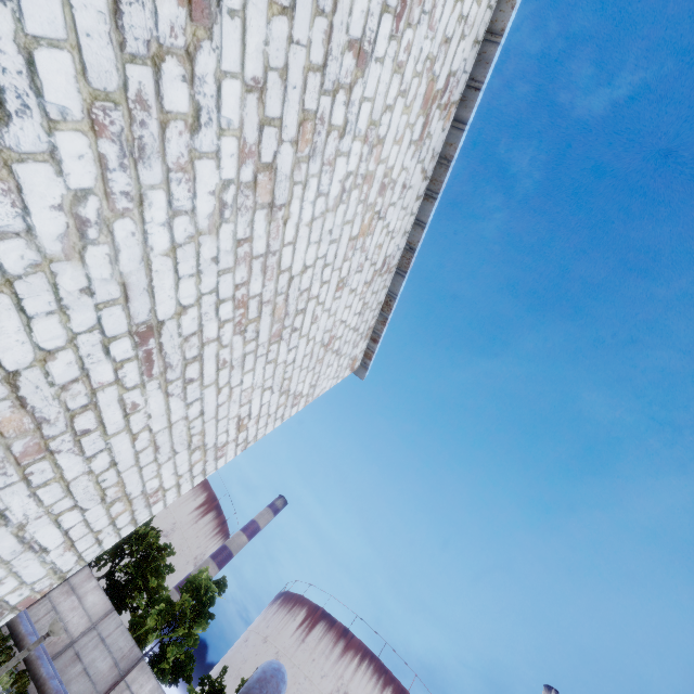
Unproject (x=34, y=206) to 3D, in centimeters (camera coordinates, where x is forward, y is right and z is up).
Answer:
(243, -219, 98)

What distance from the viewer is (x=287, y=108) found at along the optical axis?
3.53 meters

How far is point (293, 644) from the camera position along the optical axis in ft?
231

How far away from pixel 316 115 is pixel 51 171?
2612mm

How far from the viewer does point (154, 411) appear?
4566mm

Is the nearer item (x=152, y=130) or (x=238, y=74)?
(x=152, y=130)

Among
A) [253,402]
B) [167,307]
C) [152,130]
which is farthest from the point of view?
[253,402]

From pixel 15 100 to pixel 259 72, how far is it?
6.09 feet

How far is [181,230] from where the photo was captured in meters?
3.39

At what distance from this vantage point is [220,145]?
3213 mm

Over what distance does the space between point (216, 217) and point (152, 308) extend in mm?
1167

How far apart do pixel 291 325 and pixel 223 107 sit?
3404 mm

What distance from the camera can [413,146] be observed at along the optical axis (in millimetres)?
5715

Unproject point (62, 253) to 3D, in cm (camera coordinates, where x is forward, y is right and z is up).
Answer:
(273, -224, 74)

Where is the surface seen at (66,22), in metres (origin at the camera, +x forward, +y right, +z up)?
(2.06, -1.67, 1.93)

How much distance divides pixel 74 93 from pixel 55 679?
2131cm

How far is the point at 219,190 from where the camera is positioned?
3.46 m

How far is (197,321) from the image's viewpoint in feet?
13.9

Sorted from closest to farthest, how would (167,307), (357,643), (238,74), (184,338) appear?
1. (238,74)
2. (167,307)
3. (184,338)
4. (357,643)

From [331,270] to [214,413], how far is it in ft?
10.1

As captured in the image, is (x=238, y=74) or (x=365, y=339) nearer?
(x=238, y=74)

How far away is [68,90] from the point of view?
7.34 ft

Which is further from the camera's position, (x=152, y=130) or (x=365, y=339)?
(x=365, y=339)
